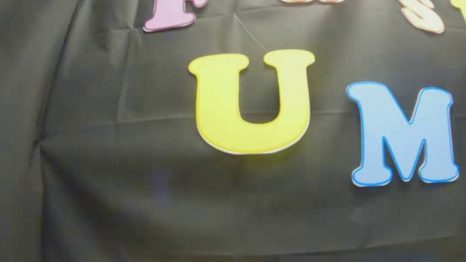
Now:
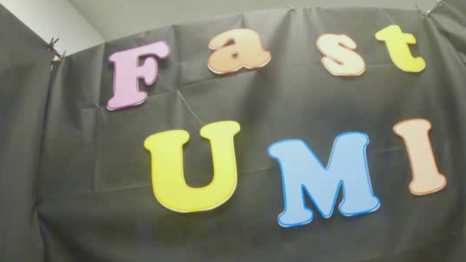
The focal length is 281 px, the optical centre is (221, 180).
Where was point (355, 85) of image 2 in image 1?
[435, 43]
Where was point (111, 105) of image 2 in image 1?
[148, 26]
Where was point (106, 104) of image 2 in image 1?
[143, 25]
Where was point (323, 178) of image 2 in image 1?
[405, 133]
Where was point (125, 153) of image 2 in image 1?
[161, 79]
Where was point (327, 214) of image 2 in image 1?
[407, 176]
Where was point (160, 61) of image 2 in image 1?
out of view
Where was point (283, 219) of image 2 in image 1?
[358, 176]
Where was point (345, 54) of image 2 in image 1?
[424, 10]
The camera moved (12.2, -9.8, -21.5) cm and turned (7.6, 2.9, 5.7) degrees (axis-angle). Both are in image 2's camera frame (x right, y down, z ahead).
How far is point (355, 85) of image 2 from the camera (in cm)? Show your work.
In image 1: (435, 43)
Lens distortion: too large to triangulate
Depth ≈ 95.9 cm
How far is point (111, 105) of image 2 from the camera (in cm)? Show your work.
In image 1: (148, 26)
Lens distortion: too large to triangulate
Depth ≈ 108.0 cm
